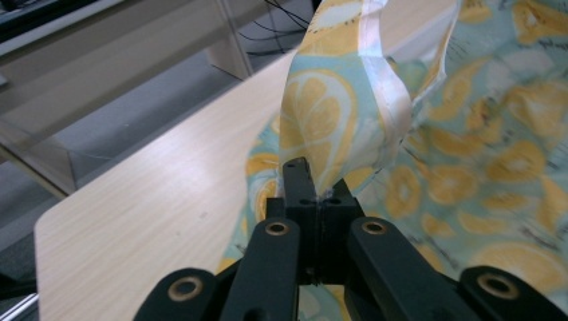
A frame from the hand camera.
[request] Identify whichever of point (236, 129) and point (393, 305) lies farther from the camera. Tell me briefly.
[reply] Point (236, 129) is the more distant one.
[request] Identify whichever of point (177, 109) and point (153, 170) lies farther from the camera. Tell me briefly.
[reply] Point (177, 109) is the more distant one.
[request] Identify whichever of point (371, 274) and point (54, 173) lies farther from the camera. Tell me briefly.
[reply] Point (54, 173) is the more distant one.
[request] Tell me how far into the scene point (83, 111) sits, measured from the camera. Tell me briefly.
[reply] It's 141.0 cm away.
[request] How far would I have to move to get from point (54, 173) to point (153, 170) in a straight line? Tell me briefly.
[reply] I'd say 143.3 cm.
